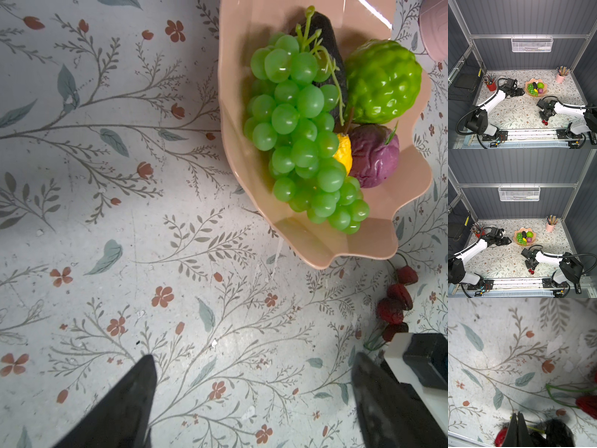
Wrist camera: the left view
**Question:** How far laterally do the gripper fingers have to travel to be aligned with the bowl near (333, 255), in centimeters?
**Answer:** 7.2 centimeters right

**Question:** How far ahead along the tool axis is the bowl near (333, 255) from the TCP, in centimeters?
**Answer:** 12.0 centimeters

